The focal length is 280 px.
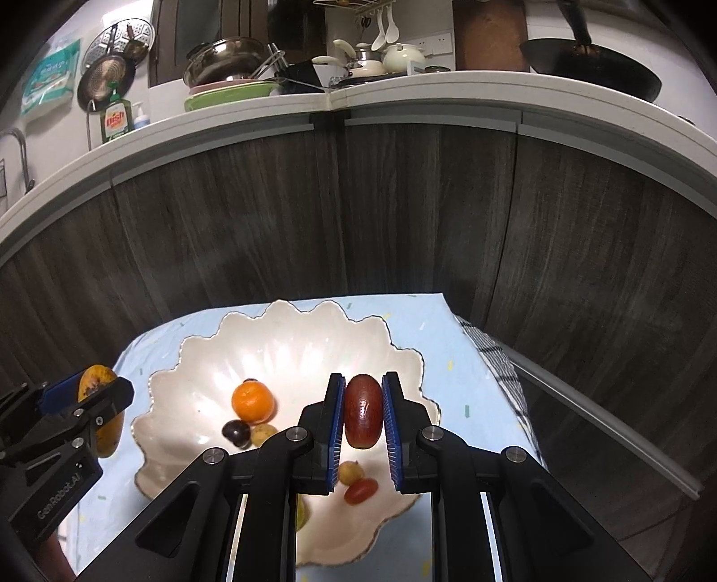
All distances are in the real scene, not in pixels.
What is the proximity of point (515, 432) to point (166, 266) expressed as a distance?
575 millimetres

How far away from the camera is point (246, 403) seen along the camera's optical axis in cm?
24.1

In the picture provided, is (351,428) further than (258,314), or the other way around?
(258,314)

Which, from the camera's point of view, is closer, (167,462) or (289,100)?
(167,462)

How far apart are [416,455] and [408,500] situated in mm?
111

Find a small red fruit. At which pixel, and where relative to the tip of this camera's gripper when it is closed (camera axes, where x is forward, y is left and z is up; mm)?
[360, 489], offset (54, 3, -107)

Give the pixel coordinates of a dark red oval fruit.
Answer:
[362, 411]

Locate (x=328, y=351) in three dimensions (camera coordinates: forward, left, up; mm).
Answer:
(305, 38, -48)

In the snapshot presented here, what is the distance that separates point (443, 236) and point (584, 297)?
0.761 ft

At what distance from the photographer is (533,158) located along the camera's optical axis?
0.24m

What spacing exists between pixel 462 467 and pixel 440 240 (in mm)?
398

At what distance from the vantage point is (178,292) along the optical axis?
0.44 m

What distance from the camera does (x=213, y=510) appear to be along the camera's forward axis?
0.04m

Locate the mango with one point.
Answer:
(92, 378)

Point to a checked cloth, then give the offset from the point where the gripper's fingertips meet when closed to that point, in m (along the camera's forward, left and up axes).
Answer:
(507,372), offset (0.171, -0.176, -0.043)

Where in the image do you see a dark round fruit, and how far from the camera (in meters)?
(236, 432), 0.223 meters

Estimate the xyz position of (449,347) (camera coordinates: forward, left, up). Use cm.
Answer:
(33.0, -10.8, -4.9)

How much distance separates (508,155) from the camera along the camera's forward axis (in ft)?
0.86

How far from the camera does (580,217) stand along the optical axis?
0.23m

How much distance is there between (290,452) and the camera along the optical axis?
2.67 inches

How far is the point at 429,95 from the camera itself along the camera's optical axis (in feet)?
0.92

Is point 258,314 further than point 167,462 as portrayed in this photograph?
Yes
